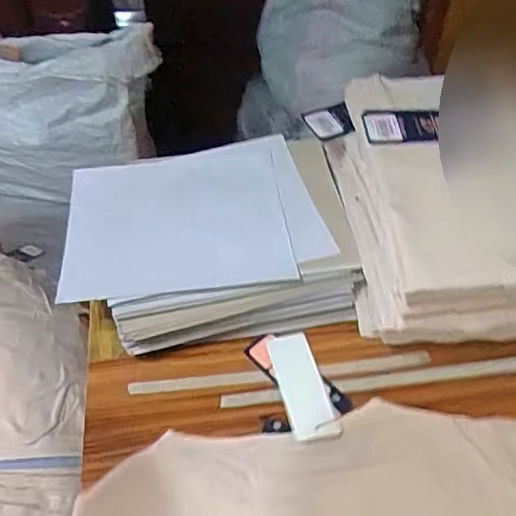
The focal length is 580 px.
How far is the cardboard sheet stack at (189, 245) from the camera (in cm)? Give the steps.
Opposite edges: (56, 292), (354, 239)
Real span ~ 36.1 cm
Apparent span = sqrt((354 - 56)**2 + (292 - 239)**2) = 303 px
Distance from the camera = focal length * real span / apparent span = 580 * 36.1 / 303 = 69.1 cm
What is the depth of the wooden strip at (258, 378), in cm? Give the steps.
Opposite edges: (127, 391), (429, 359)
Real span ~ 32.2 cm
Apparent span = sqrt((429 - 127)**2 + (391 - 359)**2) = 304 px
Distance from the camera = focal length * real span / apparent span = 580 * 32.2 / 304 = 61.4 cm
